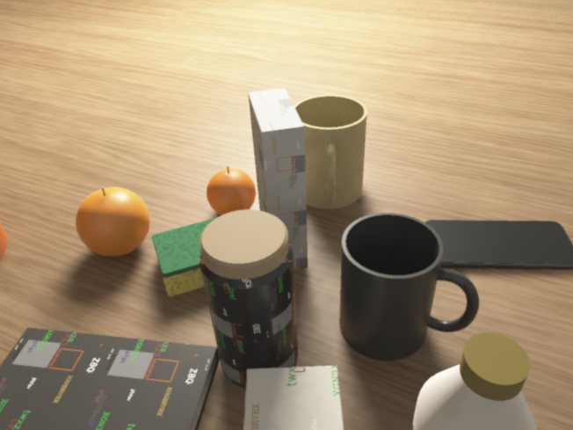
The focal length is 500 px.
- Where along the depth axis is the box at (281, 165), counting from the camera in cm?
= 45.3
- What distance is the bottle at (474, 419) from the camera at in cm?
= 24.1
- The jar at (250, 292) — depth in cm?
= 34.7
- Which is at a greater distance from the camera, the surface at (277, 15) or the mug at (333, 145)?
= surface at (277, 15)
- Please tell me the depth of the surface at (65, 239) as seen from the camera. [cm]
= 59.6
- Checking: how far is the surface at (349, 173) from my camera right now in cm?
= 59.5
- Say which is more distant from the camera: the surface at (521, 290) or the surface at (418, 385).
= surface at (521, 290)
